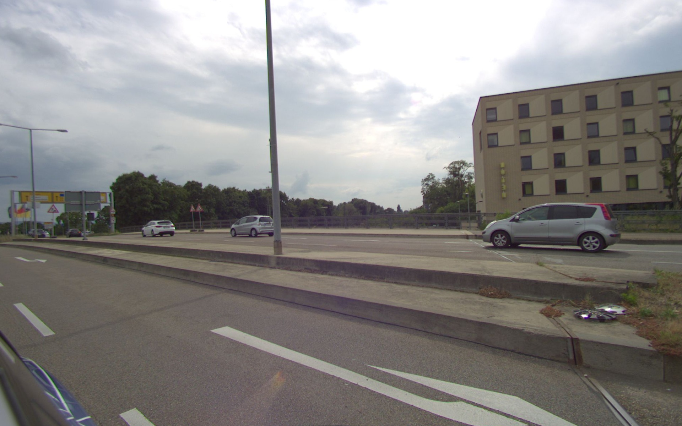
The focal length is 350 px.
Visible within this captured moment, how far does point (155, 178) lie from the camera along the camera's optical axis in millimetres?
73976

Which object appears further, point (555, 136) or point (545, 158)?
point (555, 136)

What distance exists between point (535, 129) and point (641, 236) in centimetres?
3215

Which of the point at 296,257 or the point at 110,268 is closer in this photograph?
the point at 296,257

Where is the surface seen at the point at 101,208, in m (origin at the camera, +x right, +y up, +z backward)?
(-14.88, 0.18, -22.47)

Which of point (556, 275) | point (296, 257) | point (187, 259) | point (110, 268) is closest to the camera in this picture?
point (556, 275)

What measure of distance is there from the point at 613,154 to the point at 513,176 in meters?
9.28

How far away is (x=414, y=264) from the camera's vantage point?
6.65m

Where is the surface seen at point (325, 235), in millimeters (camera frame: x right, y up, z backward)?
(-689, -1592, -24967)

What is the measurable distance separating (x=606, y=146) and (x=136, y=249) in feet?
139

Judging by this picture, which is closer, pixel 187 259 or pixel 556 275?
pixel 556 275

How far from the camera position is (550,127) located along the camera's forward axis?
37.4m

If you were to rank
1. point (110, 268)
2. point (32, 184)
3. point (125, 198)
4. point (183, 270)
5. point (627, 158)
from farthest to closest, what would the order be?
point (125, 198)
point (627, 158)
point (32, 184)
point (110, 268)
point (183, 270)

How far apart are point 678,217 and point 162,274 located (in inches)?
879

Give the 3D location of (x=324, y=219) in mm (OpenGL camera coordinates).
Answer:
(-975, -675, -31284)

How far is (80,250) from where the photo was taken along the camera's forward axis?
18.3 m

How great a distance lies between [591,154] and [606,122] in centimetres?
482

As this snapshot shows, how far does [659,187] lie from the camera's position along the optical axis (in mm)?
34548

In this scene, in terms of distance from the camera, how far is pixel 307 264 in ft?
26.3

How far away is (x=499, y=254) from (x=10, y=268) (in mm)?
17611

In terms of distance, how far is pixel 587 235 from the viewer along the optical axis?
10.6 m

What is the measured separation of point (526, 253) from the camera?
1029 cm

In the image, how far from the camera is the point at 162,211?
73038mm
